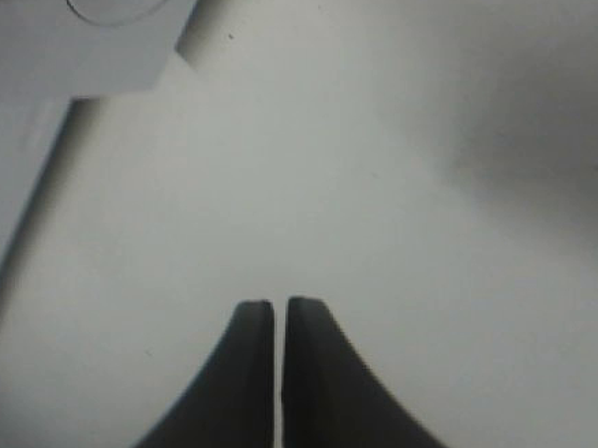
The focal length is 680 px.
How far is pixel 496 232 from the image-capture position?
0.564 feet

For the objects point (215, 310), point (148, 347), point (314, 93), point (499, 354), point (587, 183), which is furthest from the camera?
point (148, 347)

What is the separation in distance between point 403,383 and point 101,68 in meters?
0.127

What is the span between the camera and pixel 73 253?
0.301 m

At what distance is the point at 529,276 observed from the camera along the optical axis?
6.64 inches

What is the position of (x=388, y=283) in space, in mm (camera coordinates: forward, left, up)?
(195, -25, -17)

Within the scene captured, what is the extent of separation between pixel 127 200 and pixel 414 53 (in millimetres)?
139

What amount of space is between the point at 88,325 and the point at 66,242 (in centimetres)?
3.8

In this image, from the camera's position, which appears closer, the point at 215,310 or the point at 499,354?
the point at 499,354

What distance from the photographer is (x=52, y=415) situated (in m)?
0.337

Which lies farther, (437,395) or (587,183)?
(437,395)

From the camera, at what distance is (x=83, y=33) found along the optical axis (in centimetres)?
18.2

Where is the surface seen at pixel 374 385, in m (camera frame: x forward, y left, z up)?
(0.091, -0.010, -0.021)

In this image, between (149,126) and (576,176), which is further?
(149,126)

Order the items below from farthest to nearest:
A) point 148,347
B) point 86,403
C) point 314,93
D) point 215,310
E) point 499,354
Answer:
point 86,403
point 148,347
point 215,310
point 314,93
point 499,354

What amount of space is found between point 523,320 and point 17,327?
0.262 m

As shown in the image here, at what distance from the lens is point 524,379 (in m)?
0.175

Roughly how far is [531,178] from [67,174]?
0.663ft

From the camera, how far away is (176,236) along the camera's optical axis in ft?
0.831

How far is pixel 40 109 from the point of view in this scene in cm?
19.9

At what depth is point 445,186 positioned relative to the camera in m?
0.178

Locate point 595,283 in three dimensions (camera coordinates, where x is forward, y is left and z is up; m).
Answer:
(0.159, -0.067, -0.013)

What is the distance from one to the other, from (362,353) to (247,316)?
102mm
